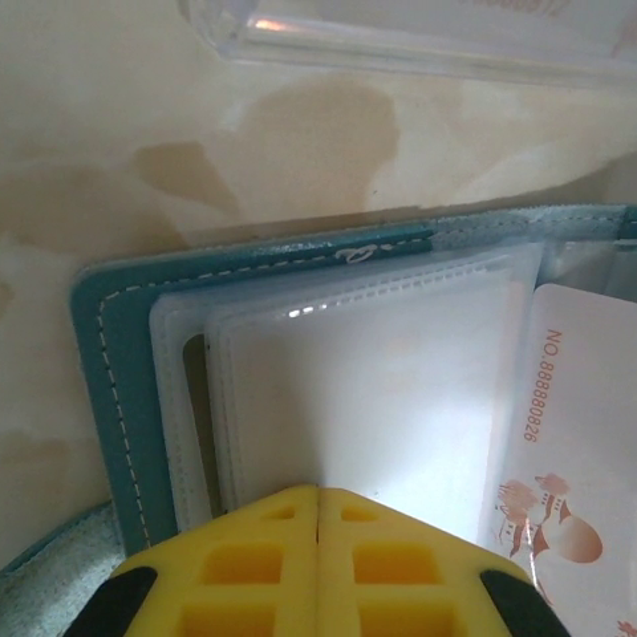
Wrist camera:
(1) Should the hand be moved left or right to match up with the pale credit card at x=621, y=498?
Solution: right
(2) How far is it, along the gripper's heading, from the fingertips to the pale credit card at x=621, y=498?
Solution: 0.3 in
